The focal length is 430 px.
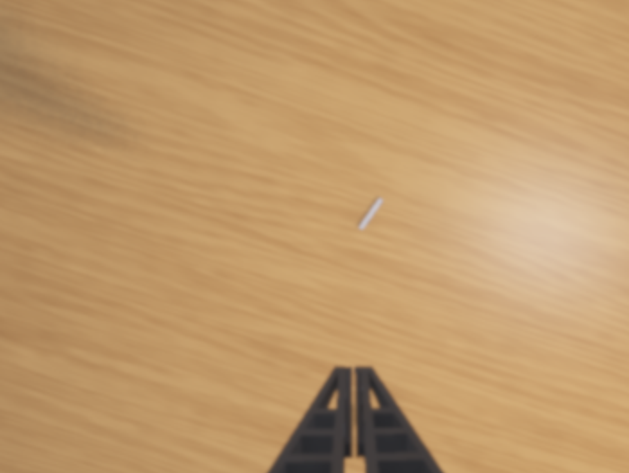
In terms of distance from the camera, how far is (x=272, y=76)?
1.329 ft

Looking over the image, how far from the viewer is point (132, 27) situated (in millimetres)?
412

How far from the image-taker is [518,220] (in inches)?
15.88

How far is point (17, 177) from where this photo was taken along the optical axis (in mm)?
455

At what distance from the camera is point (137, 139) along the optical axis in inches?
17.03

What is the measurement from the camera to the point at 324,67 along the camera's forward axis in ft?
1.305

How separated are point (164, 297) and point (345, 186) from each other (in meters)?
0.220

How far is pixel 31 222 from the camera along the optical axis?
463 mm

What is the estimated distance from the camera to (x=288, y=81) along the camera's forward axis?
0.404 meters

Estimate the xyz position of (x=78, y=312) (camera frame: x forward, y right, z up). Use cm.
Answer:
(47.8, -24.4, -8.0)

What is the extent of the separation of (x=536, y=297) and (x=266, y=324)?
0.276 m

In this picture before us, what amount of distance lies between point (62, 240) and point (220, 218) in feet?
0.536

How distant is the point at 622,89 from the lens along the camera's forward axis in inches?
14.52

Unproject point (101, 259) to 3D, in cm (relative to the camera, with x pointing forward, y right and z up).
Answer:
(46.2, -21.3, -2.4)

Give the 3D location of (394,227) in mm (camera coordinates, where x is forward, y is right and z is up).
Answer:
(419, 79, 8)
